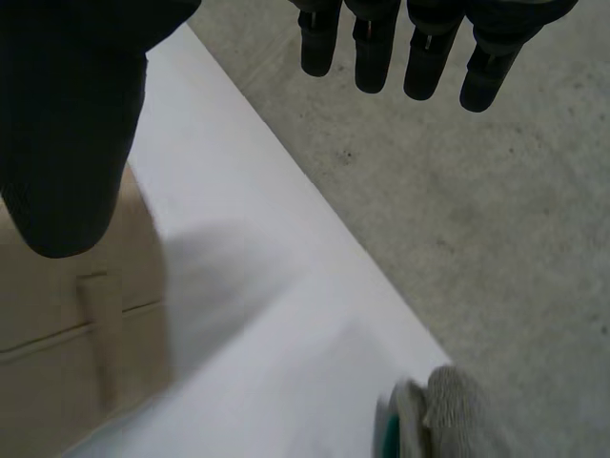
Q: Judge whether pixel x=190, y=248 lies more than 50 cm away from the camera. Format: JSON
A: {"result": false}
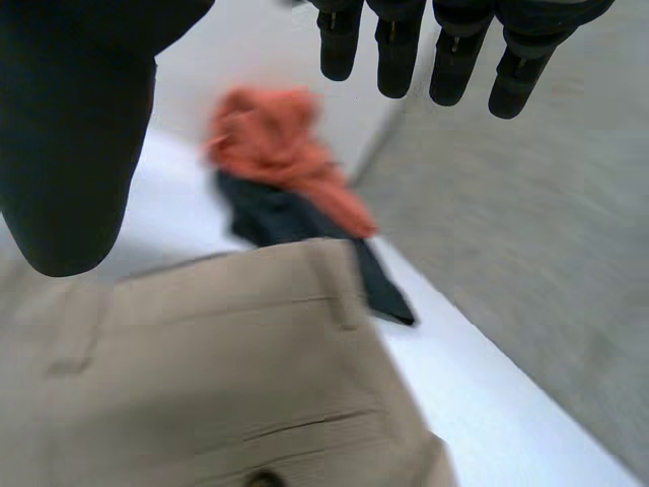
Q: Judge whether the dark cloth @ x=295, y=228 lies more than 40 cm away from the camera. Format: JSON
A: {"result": true}
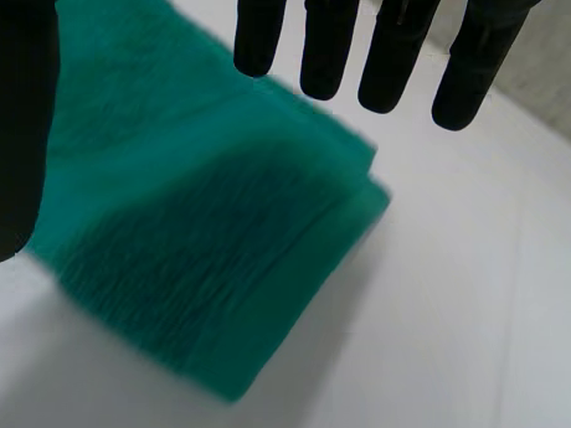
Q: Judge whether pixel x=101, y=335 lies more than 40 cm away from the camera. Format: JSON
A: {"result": false}
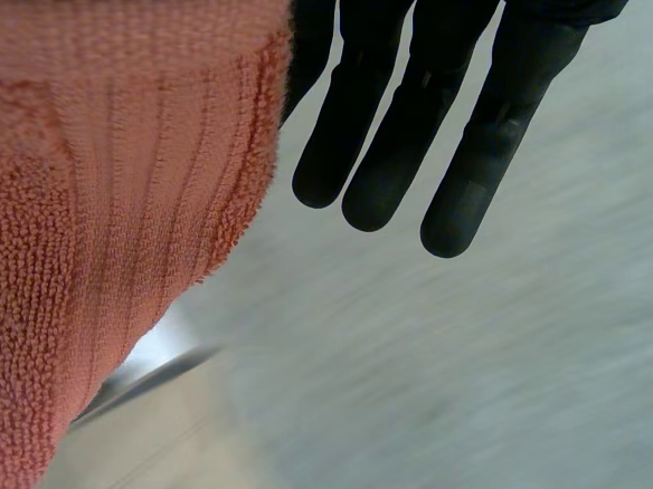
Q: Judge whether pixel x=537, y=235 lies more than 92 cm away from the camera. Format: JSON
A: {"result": false}
